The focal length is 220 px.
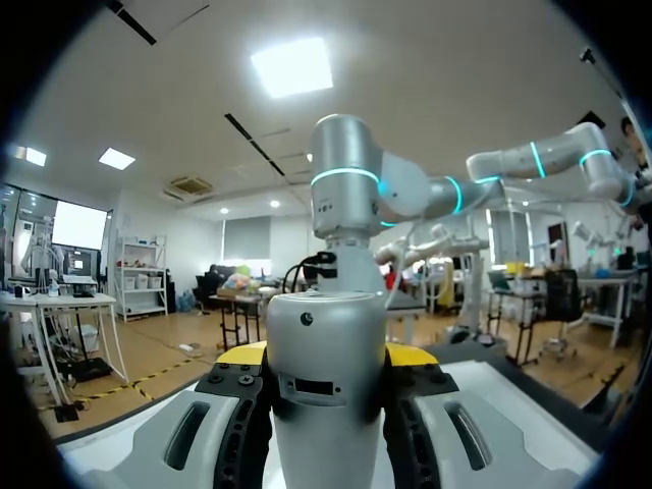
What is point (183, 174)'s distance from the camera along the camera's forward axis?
9.613 feet

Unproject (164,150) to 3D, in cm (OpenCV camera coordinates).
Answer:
(-233.4, -142.5, 210.2)

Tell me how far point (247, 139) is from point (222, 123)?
42.7 centimetres

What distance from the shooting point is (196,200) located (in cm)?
412.2

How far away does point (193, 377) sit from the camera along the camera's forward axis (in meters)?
1.43

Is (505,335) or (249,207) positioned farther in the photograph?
(249,207)

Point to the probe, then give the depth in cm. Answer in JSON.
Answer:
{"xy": [327, 386], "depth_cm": 6.7}

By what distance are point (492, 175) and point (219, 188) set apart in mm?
4363

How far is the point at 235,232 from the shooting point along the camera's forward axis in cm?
503.9

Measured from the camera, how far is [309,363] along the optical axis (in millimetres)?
68

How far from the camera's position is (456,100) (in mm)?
1550

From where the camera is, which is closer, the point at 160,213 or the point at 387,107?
the point at 387,107

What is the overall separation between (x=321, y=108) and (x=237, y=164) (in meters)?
1.70

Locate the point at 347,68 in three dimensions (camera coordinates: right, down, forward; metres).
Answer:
(0.146, -1.587, 1.368)

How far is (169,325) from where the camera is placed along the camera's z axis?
279.6 cm

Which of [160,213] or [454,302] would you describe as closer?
[454,302]

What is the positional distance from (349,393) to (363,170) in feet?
0.86

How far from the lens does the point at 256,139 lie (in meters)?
2.38
